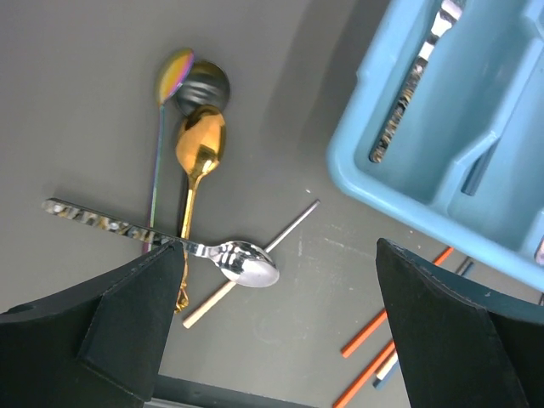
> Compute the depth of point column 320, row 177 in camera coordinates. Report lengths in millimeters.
342 mm
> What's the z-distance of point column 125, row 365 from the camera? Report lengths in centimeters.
9.5 cm
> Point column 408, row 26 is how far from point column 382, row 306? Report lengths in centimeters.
28.1 cm
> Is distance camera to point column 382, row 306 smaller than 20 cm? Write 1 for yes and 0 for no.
0
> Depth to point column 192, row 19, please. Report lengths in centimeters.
30.0 cm
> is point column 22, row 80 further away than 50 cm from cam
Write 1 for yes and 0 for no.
0
